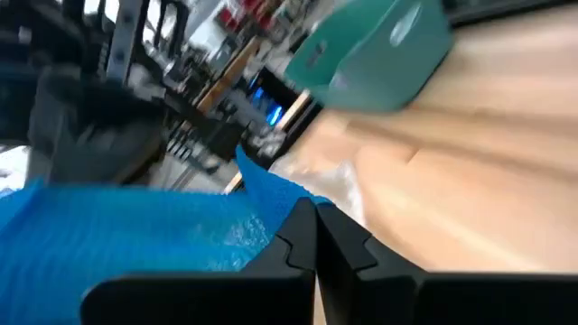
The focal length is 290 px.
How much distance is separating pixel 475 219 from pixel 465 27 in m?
0.32

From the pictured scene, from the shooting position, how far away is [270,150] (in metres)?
0.66

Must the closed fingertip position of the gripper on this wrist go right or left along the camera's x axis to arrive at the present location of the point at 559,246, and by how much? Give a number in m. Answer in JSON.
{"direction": "right", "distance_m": 0.174}

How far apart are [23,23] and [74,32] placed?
3.0 cm

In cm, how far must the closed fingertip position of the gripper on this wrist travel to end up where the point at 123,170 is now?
10.8

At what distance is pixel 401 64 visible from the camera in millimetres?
390

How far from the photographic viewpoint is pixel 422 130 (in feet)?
1.21

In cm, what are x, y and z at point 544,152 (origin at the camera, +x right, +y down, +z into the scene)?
(21.2, -0.8, 24.0)

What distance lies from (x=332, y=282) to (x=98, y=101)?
0.17 m

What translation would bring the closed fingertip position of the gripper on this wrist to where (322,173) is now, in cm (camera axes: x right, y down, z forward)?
(4.7, 0.1, 37.5)

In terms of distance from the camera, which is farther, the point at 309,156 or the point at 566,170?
the point at 309,156

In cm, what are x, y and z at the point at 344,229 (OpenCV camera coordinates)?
(1.5, 1.7, 7.6)

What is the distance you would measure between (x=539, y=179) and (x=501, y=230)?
51mm

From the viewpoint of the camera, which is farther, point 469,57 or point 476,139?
point 469,57

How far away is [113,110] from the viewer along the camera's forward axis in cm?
17.2

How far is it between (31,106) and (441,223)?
0.33 metres

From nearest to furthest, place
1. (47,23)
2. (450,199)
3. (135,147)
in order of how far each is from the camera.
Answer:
(135,147) → (47,23) → (450,199)

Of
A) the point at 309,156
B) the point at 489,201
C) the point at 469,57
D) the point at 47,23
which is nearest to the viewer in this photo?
the point at 47,23

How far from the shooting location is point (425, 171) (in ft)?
1.07

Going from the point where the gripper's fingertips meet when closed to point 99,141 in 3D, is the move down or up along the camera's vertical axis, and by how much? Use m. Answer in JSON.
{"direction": "up", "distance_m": 0.030}

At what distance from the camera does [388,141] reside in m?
0.41

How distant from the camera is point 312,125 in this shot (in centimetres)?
64.3

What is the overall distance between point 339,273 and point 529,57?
36.5 cm

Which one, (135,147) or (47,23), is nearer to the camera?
(135,147)

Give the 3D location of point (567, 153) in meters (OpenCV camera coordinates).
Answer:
(0.218, -0.006, 0.227)

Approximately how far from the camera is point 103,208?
128mm

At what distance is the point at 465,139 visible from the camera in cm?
30.8
